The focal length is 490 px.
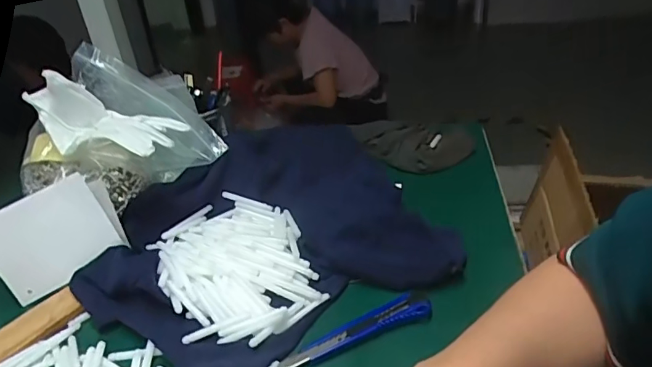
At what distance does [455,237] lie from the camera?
0.458 m

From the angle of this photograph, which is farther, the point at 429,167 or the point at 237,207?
the point at 429,167

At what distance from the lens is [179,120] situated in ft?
1.677

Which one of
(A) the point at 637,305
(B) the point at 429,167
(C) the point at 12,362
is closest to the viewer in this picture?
(A) the point at 637,305

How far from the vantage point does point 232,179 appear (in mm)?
518

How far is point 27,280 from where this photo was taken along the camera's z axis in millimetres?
449

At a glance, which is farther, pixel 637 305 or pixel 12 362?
pixel 12 362

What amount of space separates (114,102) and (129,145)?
8.9 cm

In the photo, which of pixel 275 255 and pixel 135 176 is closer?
pixel 275 255

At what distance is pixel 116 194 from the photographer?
470mm

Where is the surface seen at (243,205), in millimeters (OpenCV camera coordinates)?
(-86, 23, 510)

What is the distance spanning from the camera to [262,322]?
39.0cm

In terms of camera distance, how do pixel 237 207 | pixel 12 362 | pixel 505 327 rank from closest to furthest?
pixel 505 327, pixel 12 362, pixel 237 207

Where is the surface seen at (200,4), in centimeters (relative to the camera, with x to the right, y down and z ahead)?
(-60.3, -86.1, 234.3)

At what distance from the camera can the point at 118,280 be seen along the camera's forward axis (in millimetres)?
433

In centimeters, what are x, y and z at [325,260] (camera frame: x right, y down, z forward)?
(-0.1, 7.0, 43.9)

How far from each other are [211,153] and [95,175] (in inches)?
4.40

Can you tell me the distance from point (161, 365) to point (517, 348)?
0.258m

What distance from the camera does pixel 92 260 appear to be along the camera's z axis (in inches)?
17.84

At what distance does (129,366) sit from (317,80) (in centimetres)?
115.0

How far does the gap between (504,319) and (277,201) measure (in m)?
0.264

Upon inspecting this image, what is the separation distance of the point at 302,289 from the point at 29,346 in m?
0.227

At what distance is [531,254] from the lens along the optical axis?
70.7cm
